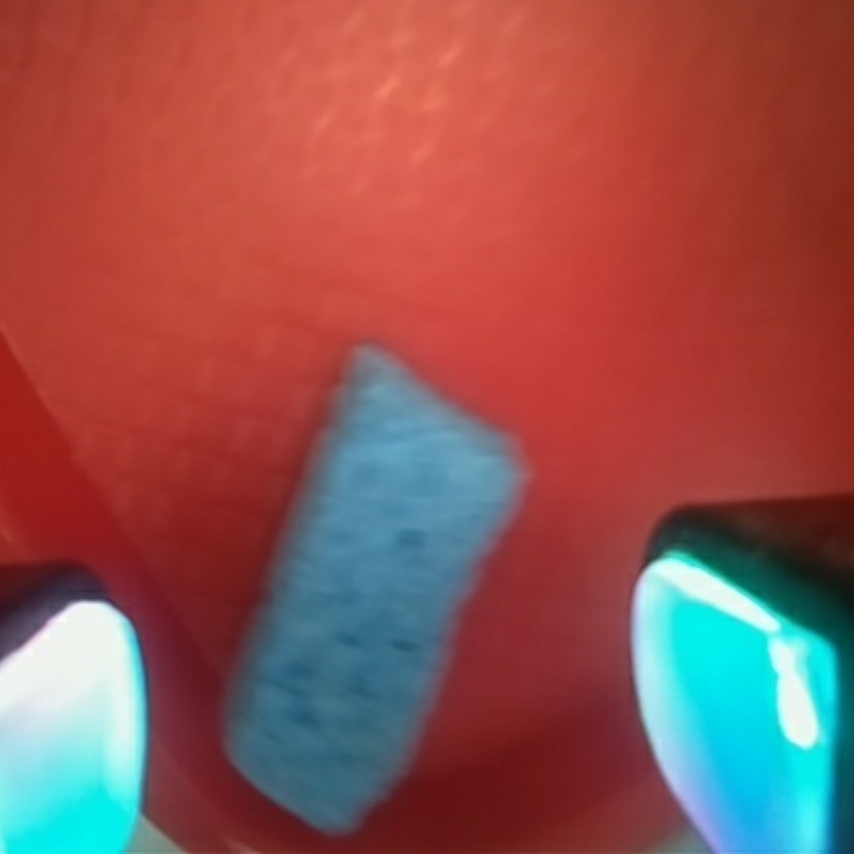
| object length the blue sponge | 0.066 metres |
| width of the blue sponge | 0.028 metres |
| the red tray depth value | 0.109 metres |
